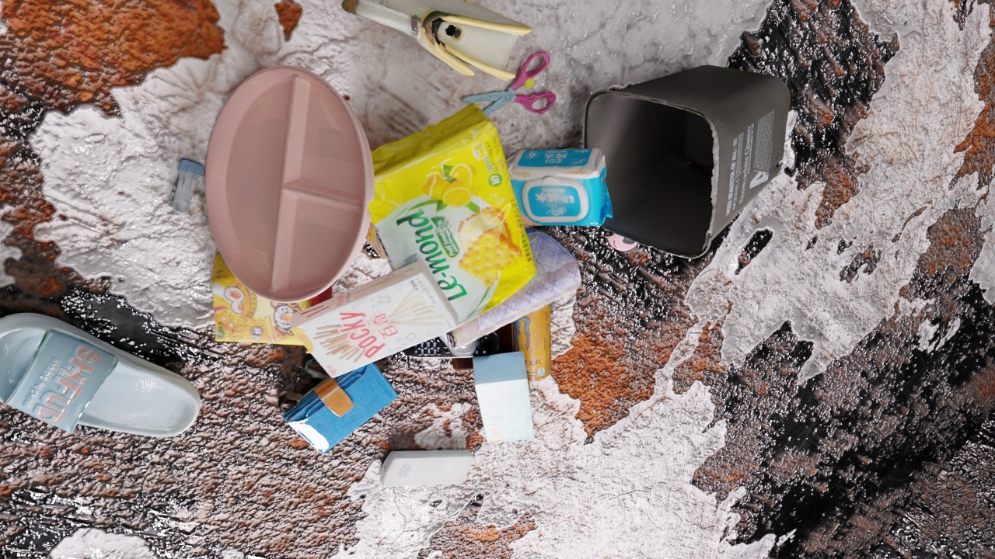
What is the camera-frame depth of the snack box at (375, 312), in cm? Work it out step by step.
Opposite edges: (308, 349), (442, 291)
Physical span across the line of sight: about 15.5 cm
Apparent span = sqrt((442 - 308)^2 + (349 - 291)^2) = 146 px
Focal length: about 710 px
Distance from the camera = focal length * physical span / apparent span = 710 * 15.5 / 146 = 75.4 cm
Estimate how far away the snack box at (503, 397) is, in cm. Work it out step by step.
Opposite edges: (497, 353), (509, 442)
Physical span across the line of sight: about 13.2 cm
Apparent span = sqrt((509 - 497)^2 + (442 - 353)^2) = 90 px
Distance from the camera = focal length * physical span / apparent span = 710 * 13.2 / 90 = 104.1 cm
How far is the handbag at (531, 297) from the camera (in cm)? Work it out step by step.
Opposite edges: (547, 233), (458, 346)
Physical span across the line of sight: about 18.7 cm
Apparent span = sqrt((547 - 458)^2 + (346 - 233)^2) = 144 px
Distance from the camera = focal length * physical span / apparent span = 710 * 18.7 / 144 = 92.2 cm
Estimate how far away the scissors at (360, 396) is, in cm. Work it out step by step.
Opposite edges: (289, 422), (387, 380)
Physical span across the line of sight: about 14.5 cm
Apparent span = sqrt((387 - 289)^2 + (422 - 380)^2) = 107 px
Distance from the camera = focal length * physical span / apparent span = 710 * 14.5 / 107 = 96.2 cm
